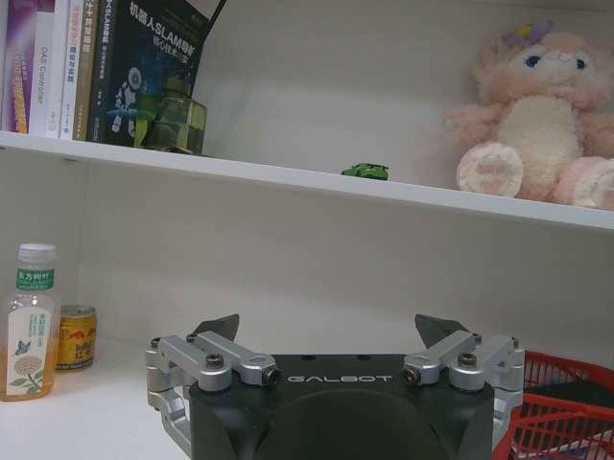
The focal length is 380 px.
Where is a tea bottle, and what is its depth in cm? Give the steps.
Position in the image: (28, 321)
Opposite edges: (23, 399), (41, 243)
Size in the image = sqrt((41 - 23)^2 + (399 - 243)^2) = 157 px
Actual size ≈ 20.5 cm
Distance from the camera = focal length * actual size / size in the image = 380 * 20.5 / 157 = 49.6 cm
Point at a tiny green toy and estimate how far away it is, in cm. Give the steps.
Position in the image: (366, 172)
Opposite edges: (349, 168), (389, 173)
Size in the image = sqrt((389 - 349)^2 + (173 - 168)^2) = 40 px
Actual size ≈ 5.1 cm
Distance from the camera = focal length * actual size / size in the image = 380 * 5.1 / 40 = 48.4 cm
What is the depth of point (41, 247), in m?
0.492
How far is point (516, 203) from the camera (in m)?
0.389
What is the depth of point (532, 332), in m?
0.623
